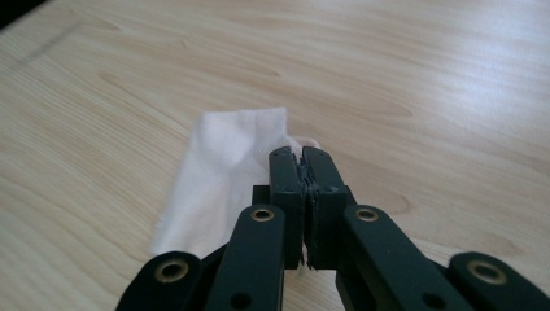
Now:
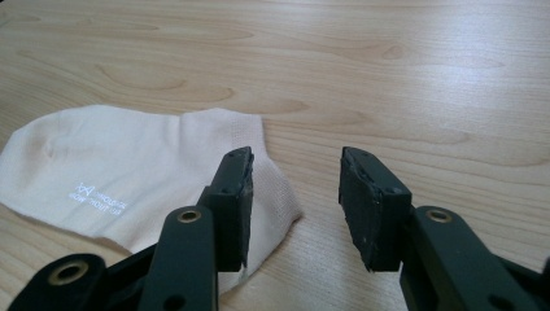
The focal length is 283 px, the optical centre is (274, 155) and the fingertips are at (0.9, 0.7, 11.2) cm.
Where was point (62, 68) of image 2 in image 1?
[164, 111]
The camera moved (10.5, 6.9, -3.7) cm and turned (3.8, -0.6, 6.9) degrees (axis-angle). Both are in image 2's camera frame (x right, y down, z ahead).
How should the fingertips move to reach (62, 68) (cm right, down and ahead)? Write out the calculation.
Match in image 1: (164, 111)
Lens distortion: small
Without the rotation = (164, 111) rotated by (-3.8, 0.6, -6.9) degrees = (165, 143)
Shift in x = 165 − 62 = 103 px
Pixels from centre = 165 − 274 = -109 px
Depth = (focal length × move right − pixels from centre × move ahead) ÷ shift = (283 × 10.5 − (-109) × (-3.7)) ÷ 103 = (2971.5 − 403.3) ÷ 103 = 2568.2 ÷ 103 = 24.9 cm
Right of the camera ≈ -18.8 cm
Down from the camera ≈ -7.8 cm
Offset = (right, down, depth) − fingertips = (-18.8, -7.8, 24.9) − (0.9, 0.7, 11.2) = (-19.7, -8.5, 13.7) cm
Between the fingers? no
